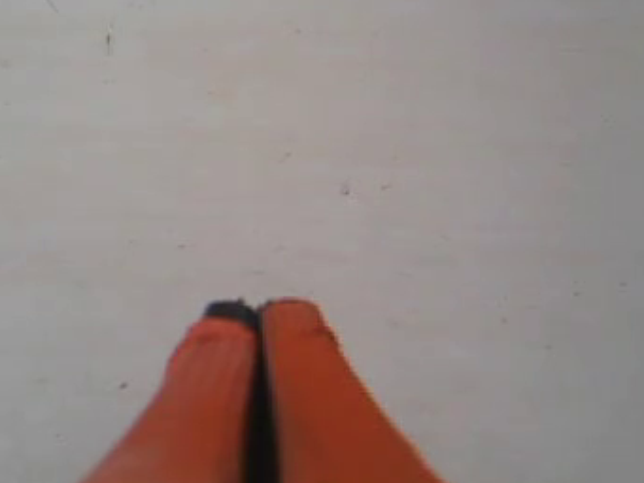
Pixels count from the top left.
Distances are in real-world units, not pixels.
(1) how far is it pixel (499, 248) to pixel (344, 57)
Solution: 0.162 m
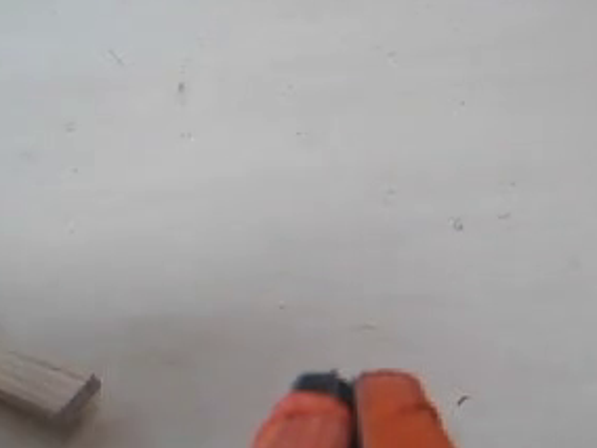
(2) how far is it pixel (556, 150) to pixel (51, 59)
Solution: 0.282 m
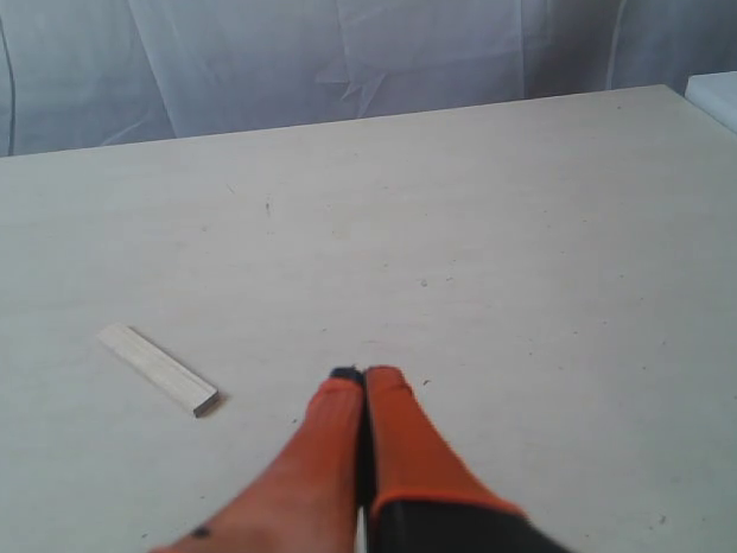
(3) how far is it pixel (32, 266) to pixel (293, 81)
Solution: 0.402 m
